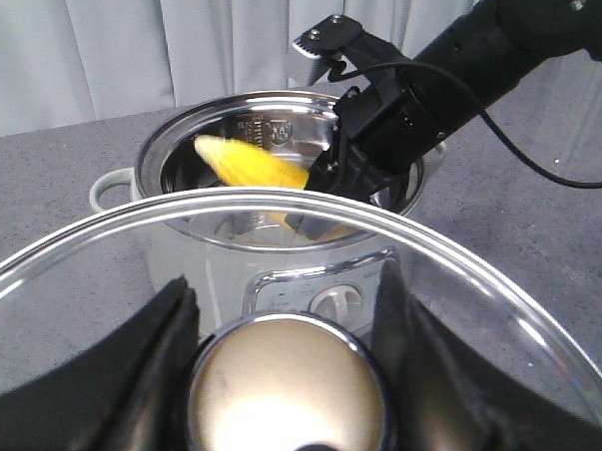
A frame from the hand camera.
Query: i need the depth for the spot at (94, 99)
Use a full sentence.
Result: In camera coordinates, the spot at (94, 99) has a depth of 690 millimetres.
Query: How far back from the spot at (399, 127) is the spot at (48, 321) along the optical axis? Use a full sentence.
Result: The extra depth of the spot at (48, 321) over the spot at (399, 127) is 246 millimetres.
Query: Which is the more distant of the spot at (512, 34) and the spot at (133, 135)? Use a full sentence.
Result: In terms of distance to the camera, between the spot at (512, 34) and the spot at (133, 135) the larger belongs to the spot at (133, 135).
